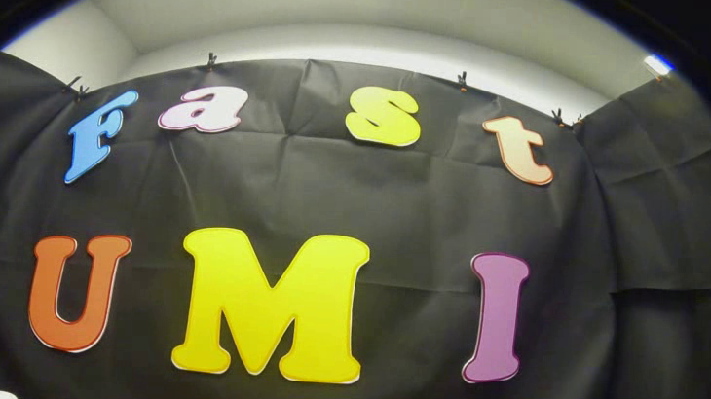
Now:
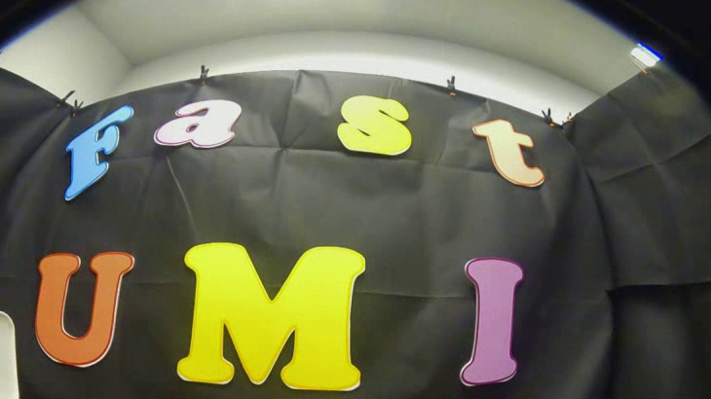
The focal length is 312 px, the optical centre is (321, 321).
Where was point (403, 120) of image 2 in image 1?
[413, 112]
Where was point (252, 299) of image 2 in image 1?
[252, 286]
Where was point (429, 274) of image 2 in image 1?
[434, 267]
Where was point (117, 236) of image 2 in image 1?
[115, 220]
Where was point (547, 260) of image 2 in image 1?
[553, 259]
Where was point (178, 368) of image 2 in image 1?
[173, 356]
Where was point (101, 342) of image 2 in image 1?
[95, 327]
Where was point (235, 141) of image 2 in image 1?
[240, 127]
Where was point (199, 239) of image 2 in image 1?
[199, 224]
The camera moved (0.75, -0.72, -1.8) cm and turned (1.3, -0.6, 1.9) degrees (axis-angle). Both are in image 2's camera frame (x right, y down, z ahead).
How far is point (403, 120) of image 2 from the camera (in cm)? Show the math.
Match in image 1: (413, 112)
Lens distortion: too large to triangulate
Estimated depth ≈ 66.8 cm
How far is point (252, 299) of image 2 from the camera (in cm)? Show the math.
Match in image 1: (252, 286)
Lens distortion: small
Corrected for the turn = (252, 286) rotated by (-1.3, 0.6, -1.9) degrees = (255, 295)
Disparity in y = 295 - 299 = -4 px, too small to triangulate
Estimated depth ≈ 57.8 cm
